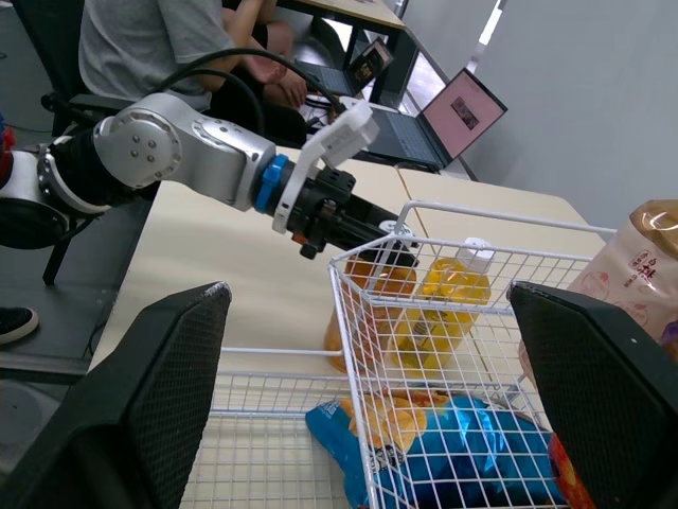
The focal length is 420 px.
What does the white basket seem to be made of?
Coated metal wire

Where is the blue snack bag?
In the white basket, below the bottles

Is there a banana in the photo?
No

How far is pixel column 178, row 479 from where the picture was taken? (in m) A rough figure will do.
I'd estimate 0.07 metres.

